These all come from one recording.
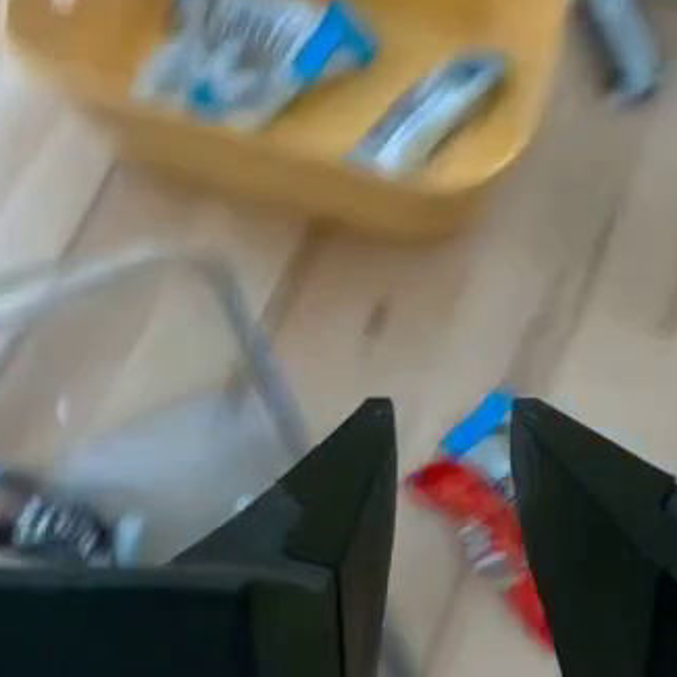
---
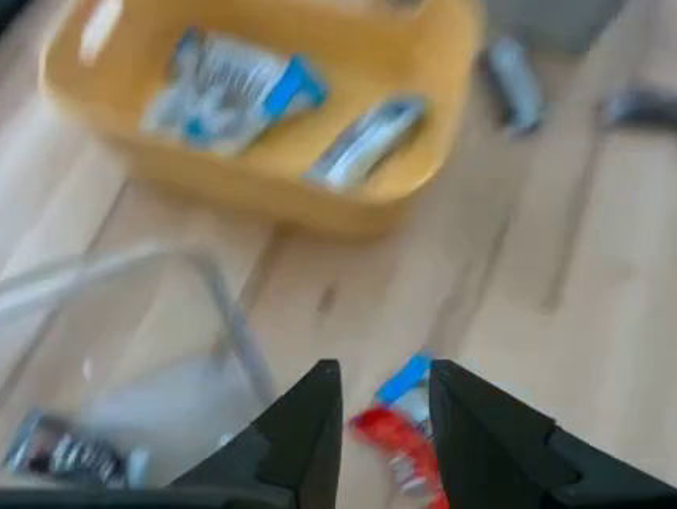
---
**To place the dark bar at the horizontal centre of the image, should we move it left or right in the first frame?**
right

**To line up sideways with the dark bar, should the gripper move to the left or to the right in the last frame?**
left

